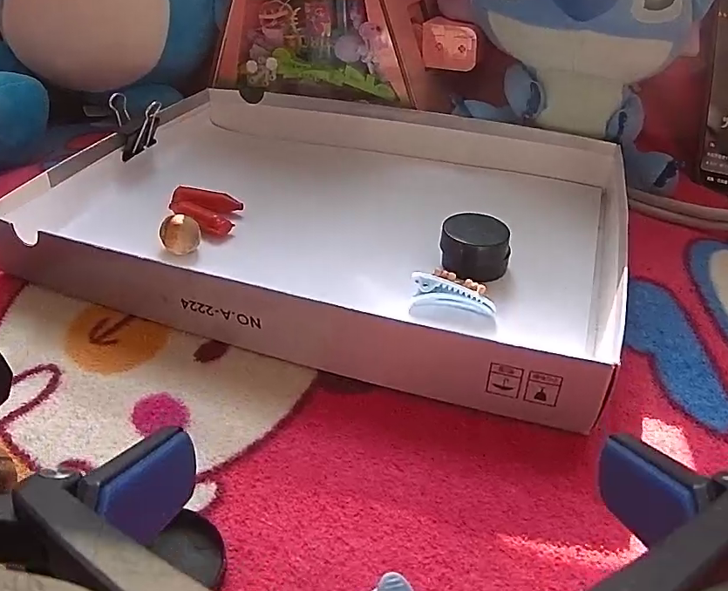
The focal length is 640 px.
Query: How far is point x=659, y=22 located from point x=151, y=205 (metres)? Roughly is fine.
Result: About 0.33 metres.
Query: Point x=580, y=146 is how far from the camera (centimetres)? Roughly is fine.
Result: About 39 centimetres.
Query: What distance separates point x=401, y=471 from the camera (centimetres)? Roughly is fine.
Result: About 22 centimetres.
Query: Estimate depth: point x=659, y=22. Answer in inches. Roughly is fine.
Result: About 14 inches.
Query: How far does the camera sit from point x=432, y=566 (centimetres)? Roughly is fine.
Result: About 19 centimetres.
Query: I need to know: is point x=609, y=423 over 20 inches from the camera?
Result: No.
